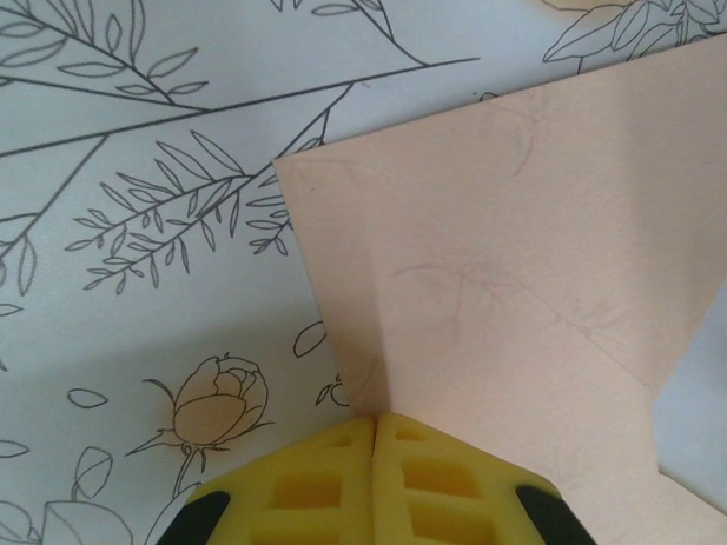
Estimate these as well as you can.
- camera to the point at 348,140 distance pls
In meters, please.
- Around 0.080 meters.
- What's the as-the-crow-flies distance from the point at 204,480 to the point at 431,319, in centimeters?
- I get 5.4 centimeters.
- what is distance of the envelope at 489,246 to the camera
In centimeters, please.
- Looks like 9.1 centimeters.
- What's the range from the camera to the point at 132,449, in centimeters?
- Roughly 8.3 centimeters from the viewpoint.
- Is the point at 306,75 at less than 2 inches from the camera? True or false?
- false
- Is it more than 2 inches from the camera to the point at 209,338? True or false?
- true
